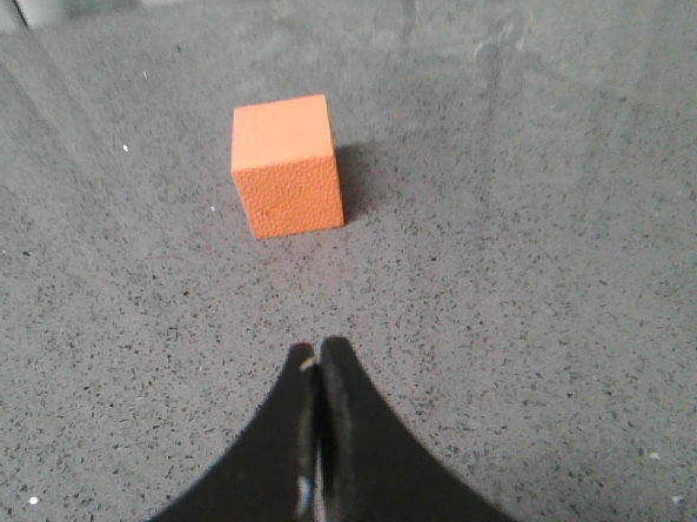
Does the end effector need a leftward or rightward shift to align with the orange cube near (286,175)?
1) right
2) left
2)
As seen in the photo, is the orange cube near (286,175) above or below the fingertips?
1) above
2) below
1)
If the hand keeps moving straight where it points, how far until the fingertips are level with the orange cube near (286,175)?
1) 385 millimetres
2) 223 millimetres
2)
